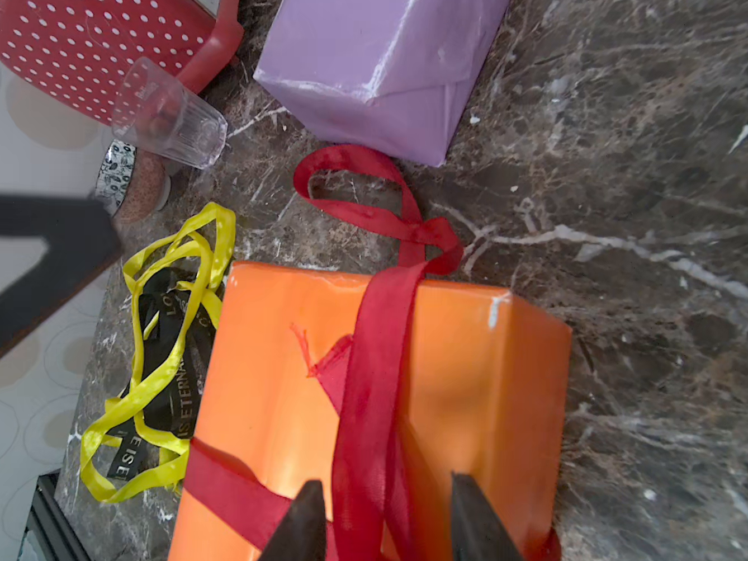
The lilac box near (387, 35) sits 0.200 m from the gripper's fingertips.
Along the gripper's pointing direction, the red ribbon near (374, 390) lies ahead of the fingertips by 0.026 m.
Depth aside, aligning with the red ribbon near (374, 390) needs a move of 0.004 m left and 0.010 m up.
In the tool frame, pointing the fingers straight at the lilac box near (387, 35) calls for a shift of 0.001 m left and 0.108 m up.
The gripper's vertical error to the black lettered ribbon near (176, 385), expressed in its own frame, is 0.162 m down.
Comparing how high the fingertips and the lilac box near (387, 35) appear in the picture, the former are lower.
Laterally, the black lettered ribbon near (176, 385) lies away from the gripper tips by 0.209 m left.
